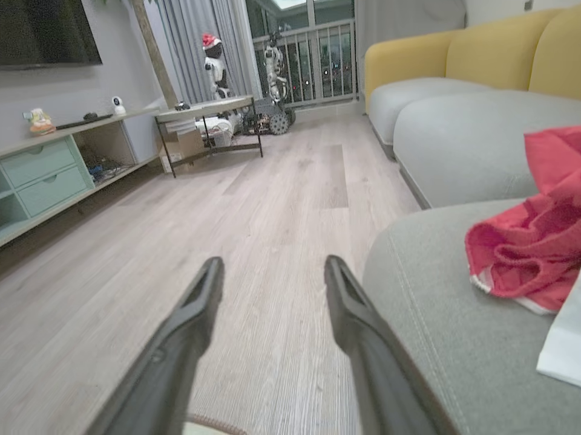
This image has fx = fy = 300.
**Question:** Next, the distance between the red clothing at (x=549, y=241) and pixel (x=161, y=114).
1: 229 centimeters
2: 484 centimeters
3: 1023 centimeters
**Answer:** 1

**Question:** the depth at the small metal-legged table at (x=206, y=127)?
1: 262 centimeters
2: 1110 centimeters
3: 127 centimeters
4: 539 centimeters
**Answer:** 1

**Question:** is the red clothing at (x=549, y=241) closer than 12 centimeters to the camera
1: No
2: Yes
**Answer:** 1

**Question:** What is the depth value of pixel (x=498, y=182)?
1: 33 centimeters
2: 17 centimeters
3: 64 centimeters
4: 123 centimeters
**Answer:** 3

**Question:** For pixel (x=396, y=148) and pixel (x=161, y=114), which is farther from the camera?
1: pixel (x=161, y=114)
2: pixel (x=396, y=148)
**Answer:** 1

